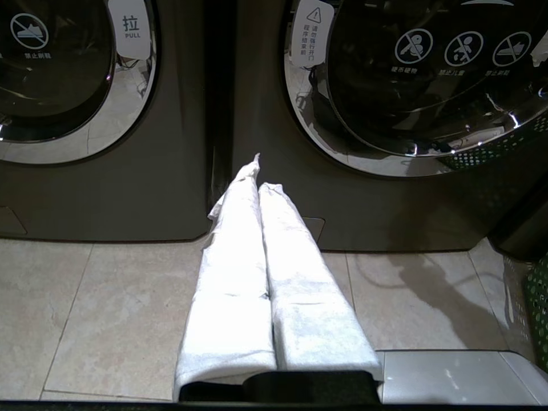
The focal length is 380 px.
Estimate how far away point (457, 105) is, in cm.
65.8
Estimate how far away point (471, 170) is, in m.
0.764
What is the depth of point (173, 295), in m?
0.923
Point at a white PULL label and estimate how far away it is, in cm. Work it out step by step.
Position in the image: (310, 43)
Endpoints: (291, 29), (327, 37)
Size in pixels = sqrt((327 - 291)^2 + (37 - 29)^2) = 37 px
True size ≈ 5.5 cm
Distance = focal length * true size / size in pixels = 380 * 5.5 / 37 = 56.5 cm
